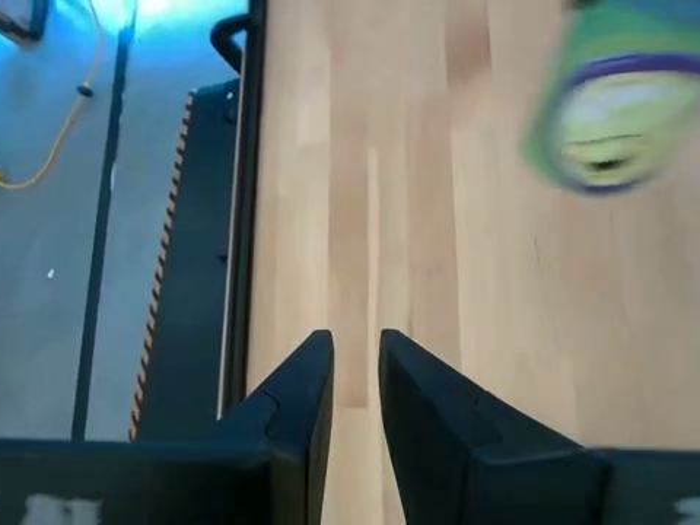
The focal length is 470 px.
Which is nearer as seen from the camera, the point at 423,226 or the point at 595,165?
the point at 595,165

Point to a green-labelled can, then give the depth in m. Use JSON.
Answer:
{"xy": [611, 115], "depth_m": 0.202}

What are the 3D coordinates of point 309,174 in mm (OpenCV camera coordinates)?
(-50, -107, 573)

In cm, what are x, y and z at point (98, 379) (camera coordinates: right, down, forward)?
(-96.8, 45.1, 172.2)

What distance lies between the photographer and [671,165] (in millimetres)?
444

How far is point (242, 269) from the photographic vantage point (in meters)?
0.56

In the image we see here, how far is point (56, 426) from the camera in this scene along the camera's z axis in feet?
5.71

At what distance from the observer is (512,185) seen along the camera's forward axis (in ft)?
1.60

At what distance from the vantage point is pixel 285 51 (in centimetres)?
63.3

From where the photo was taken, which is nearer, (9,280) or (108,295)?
(108,295)

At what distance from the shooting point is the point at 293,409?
6.6 centimetres

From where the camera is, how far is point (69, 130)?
2.15m

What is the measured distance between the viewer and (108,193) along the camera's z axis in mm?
1950

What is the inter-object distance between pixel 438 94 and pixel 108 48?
7.415 ft

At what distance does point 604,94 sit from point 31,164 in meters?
2.65

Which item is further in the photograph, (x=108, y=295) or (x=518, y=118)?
(x=108, y=295)

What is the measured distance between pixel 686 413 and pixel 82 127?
242.9 centimetres

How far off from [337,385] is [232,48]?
49.0 cm
